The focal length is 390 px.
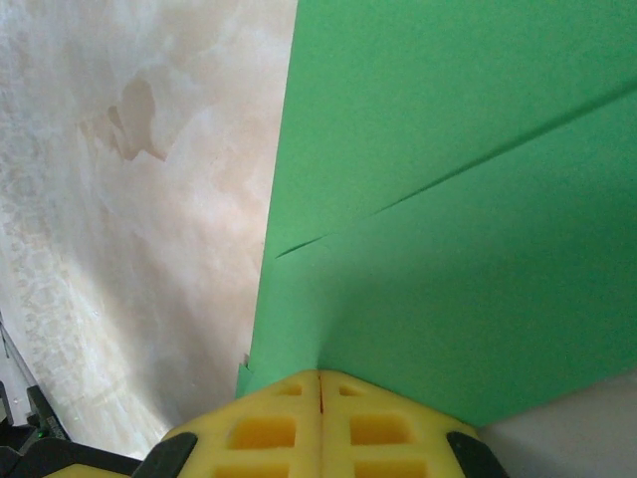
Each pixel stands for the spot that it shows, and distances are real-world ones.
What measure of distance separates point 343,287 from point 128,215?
0.111 m

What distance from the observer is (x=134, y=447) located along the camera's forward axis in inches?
8.57

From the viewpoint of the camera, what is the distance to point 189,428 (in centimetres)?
6.6

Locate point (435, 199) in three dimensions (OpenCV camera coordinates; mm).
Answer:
(19, -7, 65)

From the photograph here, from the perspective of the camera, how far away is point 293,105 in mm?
83

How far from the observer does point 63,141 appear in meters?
0.197

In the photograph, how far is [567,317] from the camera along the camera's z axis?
0.054m

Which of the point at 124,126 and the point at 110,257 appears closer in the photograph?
the point at 124,126

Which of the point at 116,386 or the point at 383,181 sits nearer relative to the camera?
the point at 383,181

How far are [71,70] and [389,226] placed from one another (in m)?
0.171

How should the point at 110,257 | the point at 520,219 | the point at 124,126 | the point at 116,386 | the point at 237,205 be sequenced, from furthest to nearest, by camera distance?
the point at 116,386 > the point at 110,257 > the point at 124,126 > the point at 237,205 > the point at 520,219

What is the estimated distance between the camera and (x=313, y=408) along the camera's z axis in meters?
0.072

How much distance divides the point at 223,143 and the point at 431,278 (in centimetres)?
6.5

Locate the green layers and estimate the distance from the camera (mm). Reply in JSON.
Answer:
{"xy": [448, 198], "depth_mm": 63}

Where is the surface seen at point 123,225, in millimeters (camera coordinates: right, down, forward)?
(-81, -7, 162)

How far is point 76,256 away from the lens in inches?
8.74

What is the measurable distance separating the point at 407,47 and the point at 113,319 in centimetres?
19.2

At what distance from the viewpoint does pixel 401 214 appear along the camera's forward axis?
0.070m
